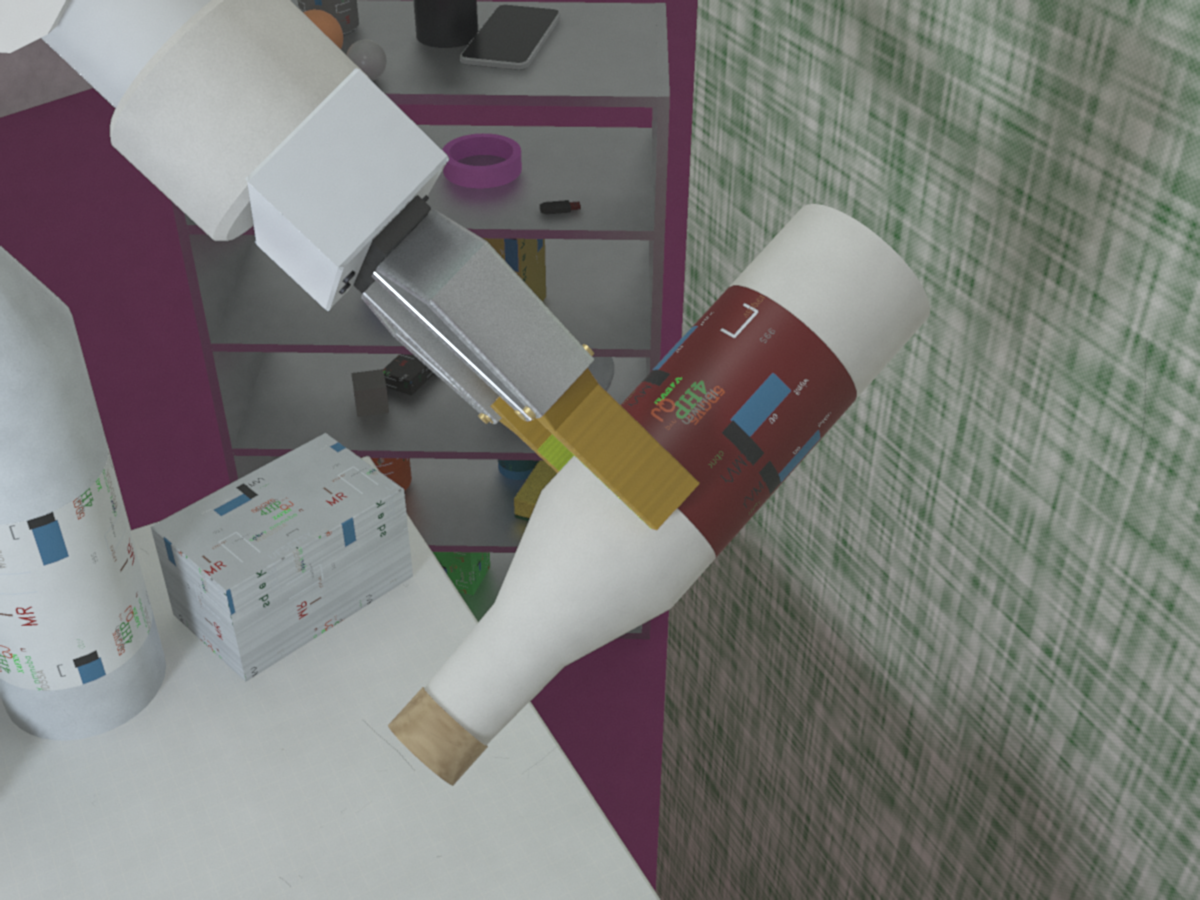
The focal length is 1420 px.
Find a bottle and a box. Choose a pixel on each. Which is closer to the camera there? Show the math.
Bottle: pixel (720, 431), depth ≈ 46.7 cm
Box: pixel (284, 554), depth ≈ 77.7 cm
Depths: 46.7 < 77.7
Closer: bottle
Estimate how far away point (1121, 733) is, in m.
0.74
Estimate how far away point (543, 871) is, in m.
0.70
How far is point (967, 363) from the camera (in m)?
0.76
